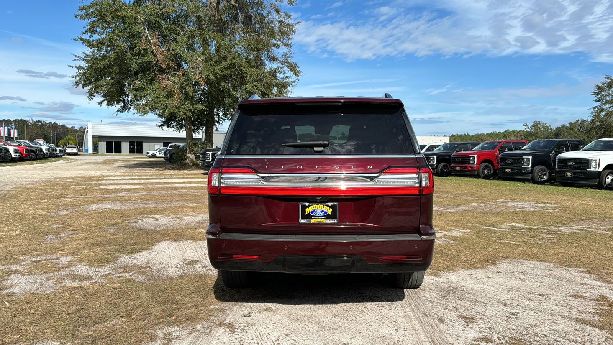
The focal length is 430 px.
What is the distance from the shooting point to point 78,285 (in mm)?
4523

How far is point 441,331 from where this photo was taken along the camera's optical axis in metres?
3.44

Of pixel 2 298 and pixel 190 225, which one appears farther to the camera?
pixel 190 225

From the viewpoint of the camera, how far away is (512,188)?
16.1m

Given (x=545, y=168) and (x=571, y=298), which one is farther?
(x=545, y=168)

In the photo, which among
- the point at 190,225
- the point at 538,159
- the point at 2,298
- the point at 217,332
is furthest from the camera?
the point at 538,159

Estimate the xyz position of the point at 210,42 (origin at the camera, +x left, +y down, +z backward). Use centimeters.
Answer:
(575, -777, -2566)

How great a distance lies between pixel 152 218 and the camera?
8.68 metres

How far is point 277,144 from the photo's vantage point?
372 cm

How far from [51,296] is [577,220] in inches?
365

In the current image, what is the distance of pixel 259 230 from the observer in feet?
11.8

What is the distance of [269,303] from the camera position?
13.4 feet

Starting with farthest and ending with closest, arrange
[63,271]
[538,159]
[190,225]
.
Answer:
[538,159] → [190,225] → [63,271]

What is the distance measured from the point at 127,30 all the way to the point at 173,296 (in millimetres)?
23195

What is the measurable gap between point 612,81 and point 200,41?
125 feet

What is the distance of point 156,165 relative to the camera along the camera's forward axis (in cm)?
3294

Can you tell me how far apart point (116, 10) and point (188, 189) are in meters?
15.0

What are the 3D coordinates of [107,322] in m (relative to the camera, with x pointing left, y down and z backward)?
(1.66, 1.25, -3.59)

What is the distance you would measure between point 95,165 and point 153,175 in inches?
443

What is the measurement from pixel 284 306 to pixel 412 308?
46.8 inches

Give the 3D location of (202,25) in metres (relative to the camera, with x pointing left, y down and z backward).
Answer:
(6.39, -8.97, -26.22)

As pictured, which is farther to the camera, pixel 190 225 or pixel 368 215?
pixel 190 225

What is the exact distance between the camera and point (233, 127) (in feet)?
12.9
